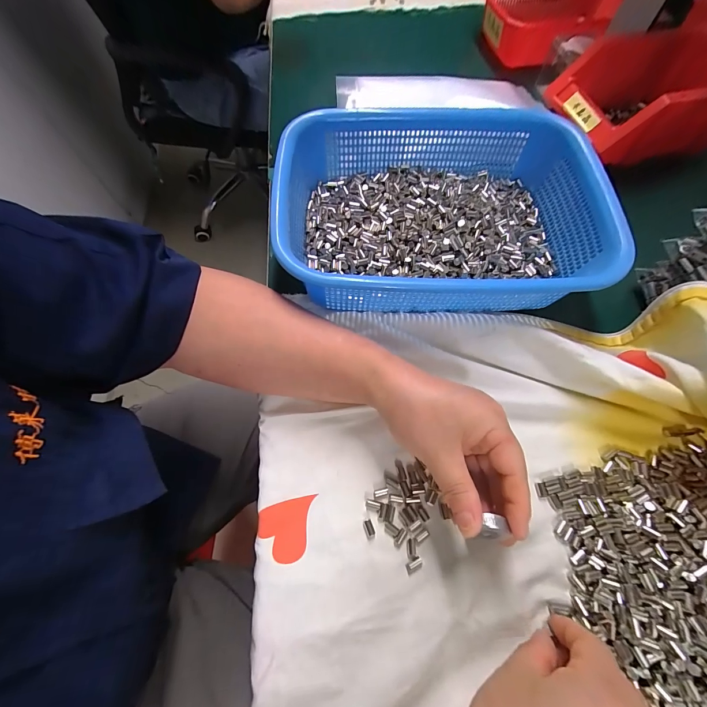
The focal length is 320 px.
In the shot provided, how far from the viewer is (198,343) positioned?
236 mm

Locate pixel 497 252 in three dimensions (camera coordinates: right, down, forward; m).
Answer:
(0.139, -0.097, 0.311)

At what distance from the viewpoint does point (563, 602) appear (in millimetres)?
223

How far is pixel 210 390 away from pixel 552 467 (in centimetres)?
38.2

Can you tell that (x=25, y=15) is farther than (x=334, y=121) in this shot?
Yes

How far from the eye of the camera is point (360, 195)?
1.102ft

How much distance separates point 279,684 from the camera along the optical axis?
20.5cm

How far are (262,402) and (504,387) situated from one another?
205mm

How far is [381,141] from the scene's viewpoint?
1.085 feet

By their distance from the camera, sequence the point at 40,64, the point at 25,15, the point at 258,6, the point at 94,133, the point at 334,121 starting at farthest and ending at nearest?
the point at 94,133, the point at 40,64, the point at 25,15, the point at 258,6, the point at 334,121

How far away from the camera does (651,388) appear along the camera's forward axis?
231 mm

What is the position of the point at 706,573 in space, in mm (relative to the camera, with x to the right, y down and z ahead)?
(237, 148, 216)

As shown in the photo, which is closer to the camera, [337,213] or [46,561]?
[46,561]

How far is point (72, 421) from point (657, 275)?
0.48 m

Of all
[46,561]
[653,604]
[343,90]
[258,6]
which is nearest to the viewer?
[46,561]

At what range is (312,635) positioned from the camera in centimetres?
21.4

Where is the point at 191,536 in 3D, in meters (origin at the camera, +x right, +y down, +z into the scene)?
(-0.203, 0.229, 0.403)

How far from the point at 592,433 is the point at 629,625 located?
125 mm

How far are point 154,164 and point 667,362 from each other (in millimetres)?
1304

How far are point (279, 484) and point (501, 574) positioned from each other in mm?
172

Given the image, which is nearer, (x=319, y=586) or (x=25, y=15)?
(x=319, y=586)

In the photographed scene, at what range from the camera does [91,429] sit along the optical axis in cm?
20.9

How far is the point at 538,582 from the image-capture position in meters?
0.23
